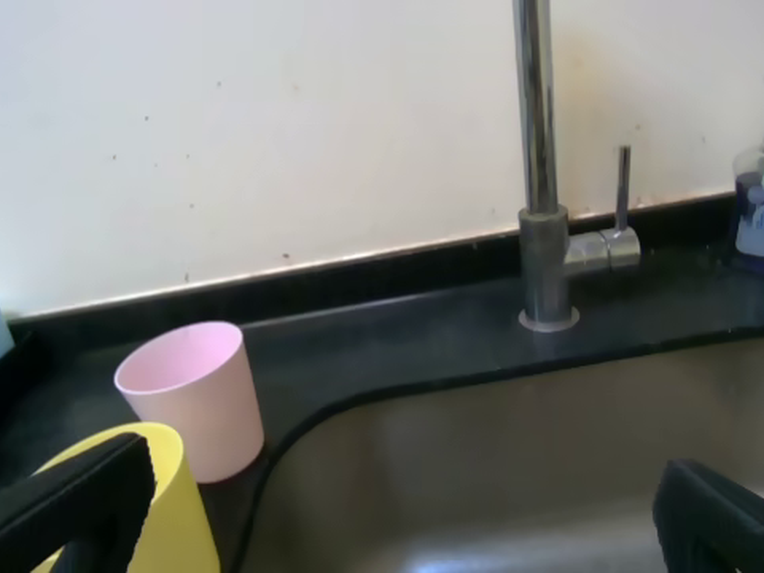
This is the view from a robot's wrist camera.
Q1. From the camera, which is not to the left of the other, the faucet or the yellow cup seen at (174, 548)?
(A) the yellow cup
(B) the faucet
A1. B

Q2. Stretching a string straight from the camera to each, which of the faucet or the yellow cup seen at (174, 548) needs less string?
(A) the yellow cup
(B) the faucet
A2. A

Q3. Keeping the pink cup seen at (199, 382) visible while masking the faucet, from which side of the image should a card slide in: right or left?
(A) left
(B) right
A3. B

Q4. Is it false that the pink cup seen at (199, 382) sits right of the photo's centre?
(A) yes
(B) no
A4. A

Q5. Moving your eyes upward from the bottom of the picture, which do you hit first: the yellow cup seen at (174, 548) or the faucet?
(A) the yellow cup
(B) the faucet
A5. A

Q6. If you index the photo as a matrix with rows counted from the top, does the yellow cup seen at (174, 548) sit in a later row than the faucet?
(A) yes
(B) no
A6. A

